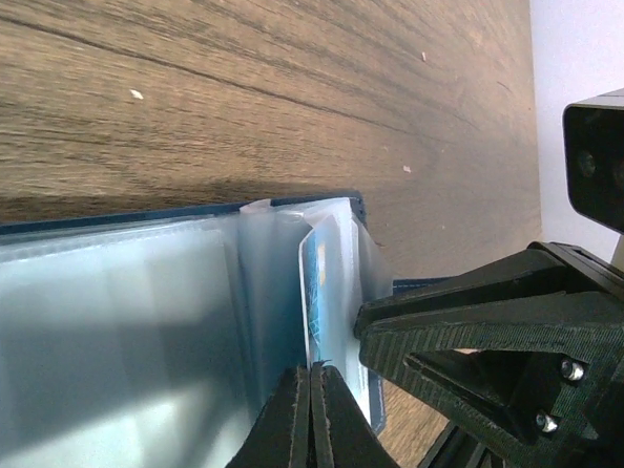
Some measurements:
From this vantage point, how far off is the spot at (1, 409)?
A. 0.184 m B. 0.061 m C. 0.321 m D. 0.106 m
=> B
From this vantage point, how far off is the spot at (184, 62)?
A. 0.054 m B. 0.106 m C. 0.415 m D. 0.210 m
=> B
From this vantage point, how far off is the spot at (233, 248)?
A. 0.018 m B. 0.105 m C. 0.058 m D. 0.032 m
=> B
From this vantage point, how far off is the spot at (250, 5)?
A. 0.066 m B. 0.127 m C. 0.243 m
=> B
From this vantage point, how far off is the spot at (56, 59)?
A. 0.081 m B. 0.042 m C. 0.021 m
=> A
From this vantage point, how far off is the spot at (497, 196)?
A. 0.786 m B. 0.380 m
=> B
